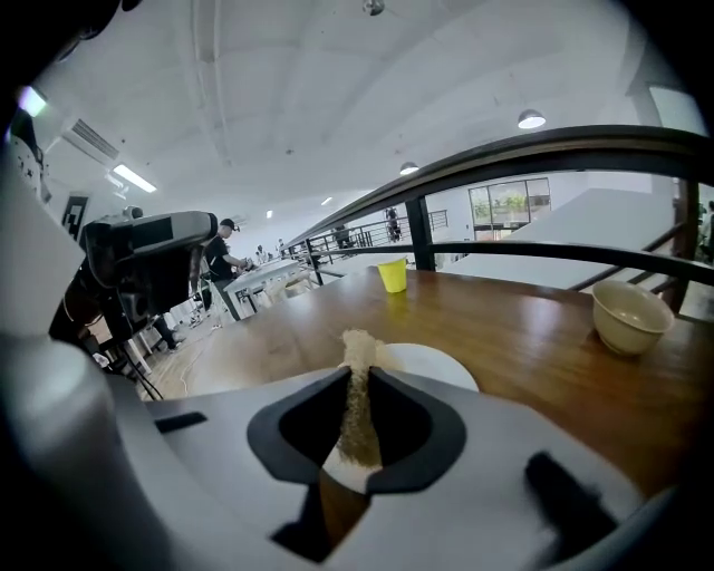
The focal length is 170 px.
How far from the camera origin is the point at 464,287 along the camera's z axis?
314 mm

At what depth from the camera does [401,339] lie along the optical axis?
22.8 cm

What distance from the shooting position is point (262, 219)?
3.801 m

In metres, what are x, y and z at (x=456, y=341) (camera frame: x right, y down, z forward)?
(0.122, 0.071, 0.189)

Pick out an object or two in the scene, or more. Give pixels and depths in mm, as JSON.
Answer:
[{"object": "white plate", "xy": [437, 363], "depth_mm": 160}]

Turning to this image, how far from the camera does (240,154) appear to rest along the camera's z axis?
267.7 centimetres

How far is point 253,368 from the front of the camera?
0.235 m

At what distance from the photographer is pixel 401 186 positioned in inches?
19.08

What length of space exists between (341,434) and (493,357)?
0.170 metres

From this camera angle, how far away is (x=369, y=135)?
3.363 meters

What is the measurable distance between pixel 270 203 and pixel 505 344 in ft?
15.493

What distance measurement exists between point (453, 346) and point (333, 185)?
4.666m

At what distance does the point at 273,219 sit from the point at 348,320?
179.95 inches

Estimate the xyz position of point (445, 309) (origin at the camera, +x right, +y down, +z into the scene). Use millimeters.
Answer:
(144, 40, 264)

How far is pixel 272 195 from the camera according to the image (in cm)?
354.7

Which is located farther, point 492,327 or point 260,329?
point 260,329

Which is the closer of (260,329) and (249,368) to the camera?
(249,368)

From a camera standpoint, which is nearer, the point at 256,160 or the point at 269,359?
the point at 269,359
